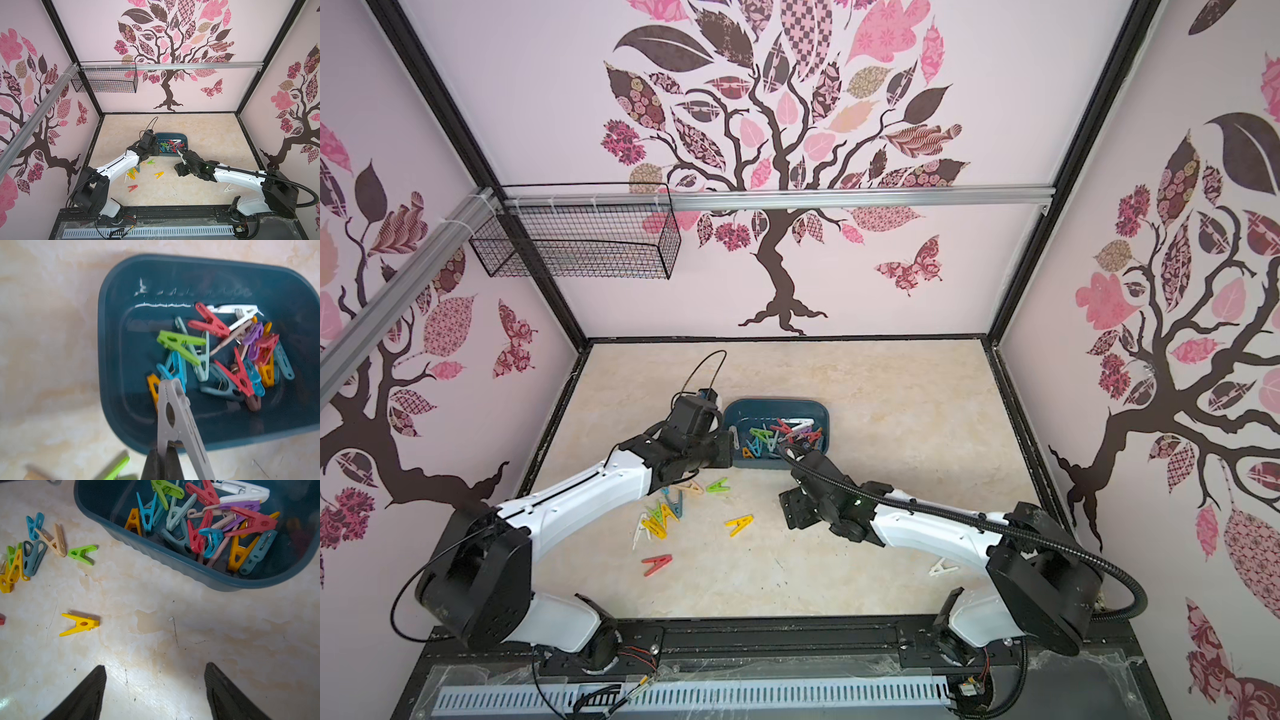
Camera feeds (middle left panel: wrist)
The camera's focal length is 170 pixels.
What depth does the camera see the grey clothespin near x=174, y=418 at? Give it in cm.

The grey clothespin near x=174, y=418 sits about 8.2 cm away.

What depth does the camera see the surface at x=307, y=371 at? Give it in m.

Roughly 0.217 m.

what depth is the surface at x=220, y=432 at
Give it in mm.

That's 160 mm.

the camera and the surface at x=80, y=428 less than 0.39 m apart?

yes

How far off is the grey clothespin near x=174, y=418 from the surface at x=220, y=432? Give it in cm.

They're about 9.9 cm apart.

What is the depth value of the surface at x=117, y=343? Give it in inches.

Estimated at 7.5 in.

